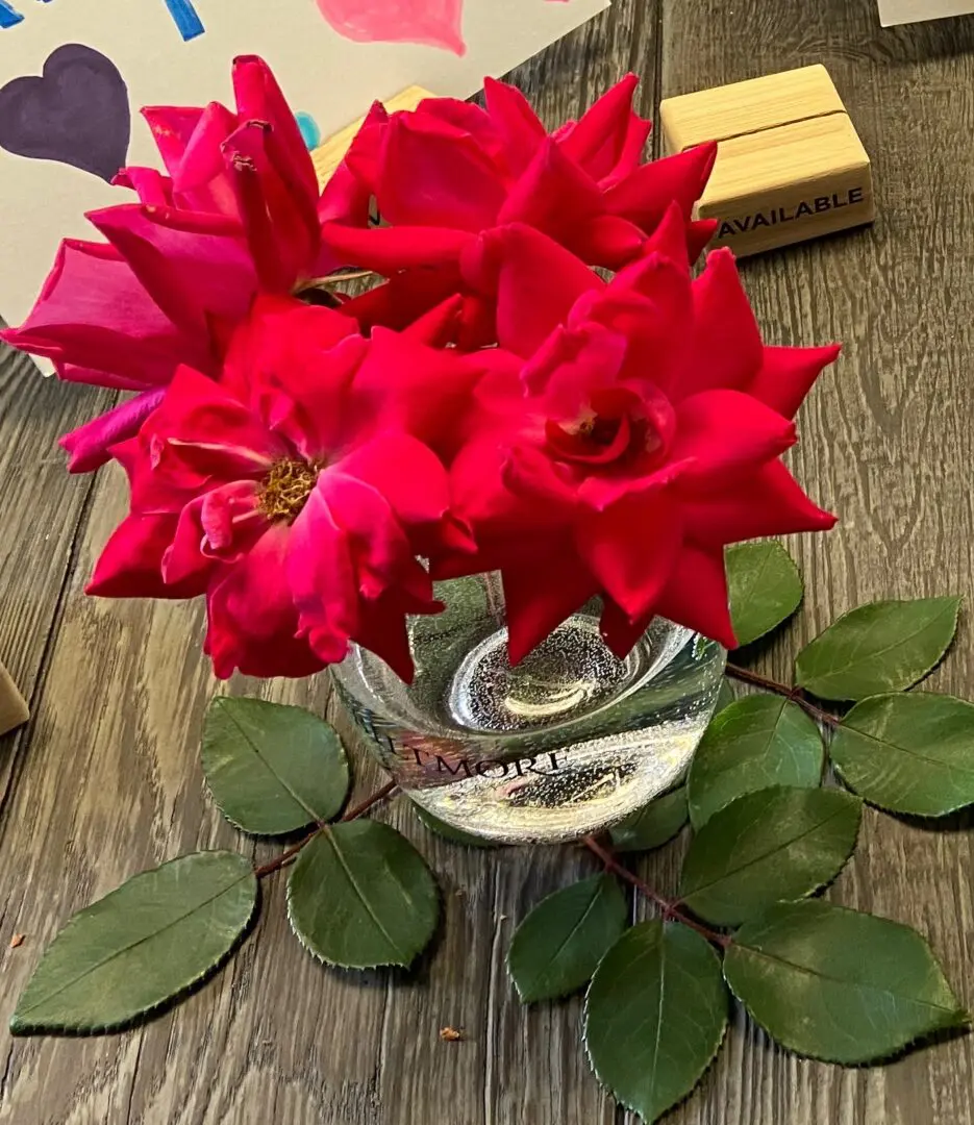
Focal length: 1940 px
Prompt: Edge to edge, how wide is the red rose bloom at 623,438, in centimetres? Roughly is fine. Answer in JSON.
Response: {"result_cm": 8}

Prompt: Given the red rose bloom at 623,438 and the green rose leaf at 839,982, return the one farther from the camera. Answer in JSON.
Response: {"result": "green rose leaf"}

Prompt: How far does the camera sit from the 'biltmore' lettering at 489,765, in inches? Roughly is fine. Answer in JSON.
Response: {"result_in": 18}

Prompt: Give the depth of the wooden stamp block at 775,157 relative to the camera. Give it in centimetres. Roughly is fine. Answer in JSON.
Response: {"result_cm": 63}

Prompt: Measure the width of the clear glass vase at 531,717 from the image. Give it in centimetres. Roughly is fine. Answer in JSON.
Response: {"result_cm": 9}

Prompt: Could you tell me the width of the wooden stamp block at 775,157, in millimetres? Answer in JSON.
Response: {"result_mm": 65}

